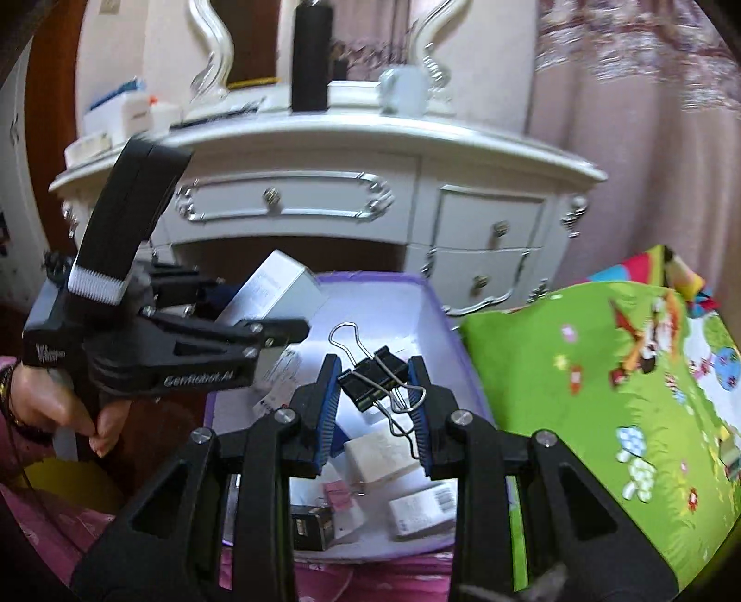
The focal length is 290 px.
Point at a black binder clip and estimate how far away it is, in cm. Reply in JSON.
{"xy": [374, 375], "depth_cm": 12.1}
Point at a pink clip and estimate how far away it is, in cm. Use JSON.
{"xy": [337, 496], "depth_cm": 21.9}
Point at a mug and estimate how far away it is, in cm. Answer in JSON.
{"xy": [403, 90], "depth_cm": 36.9}
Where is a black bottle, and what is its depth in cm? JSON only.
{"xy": [310, 55], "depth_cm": 31.6}
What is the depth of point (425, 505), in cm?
20.6
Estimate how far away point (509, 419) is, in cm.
20.8
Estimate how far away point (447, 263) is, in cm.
47.5
